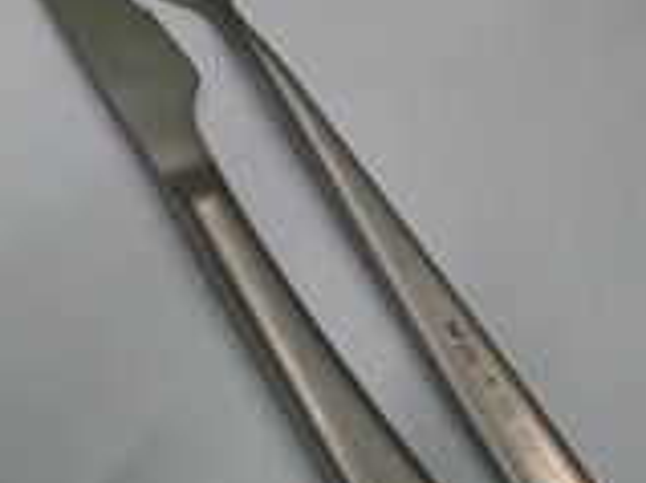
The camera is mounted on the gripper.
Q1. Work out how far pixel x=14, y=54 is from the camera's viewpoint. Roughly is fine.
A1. Approx. 7 inches.

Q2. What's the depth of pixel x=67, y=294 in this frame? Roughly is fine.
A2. Approx. 6 inches.

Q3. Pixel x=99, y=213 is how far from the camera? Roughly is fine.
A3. Approx. 7 inches.

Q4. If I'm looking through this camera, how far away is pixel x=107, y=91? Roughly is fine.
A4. Approx. 7 inches.

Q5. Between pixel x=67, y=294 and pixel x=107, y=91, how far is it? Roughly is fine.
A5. Approx. 2 inches.

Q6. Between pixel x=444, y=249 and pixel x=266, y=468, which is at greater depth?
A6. Pixel x=444, y=249.

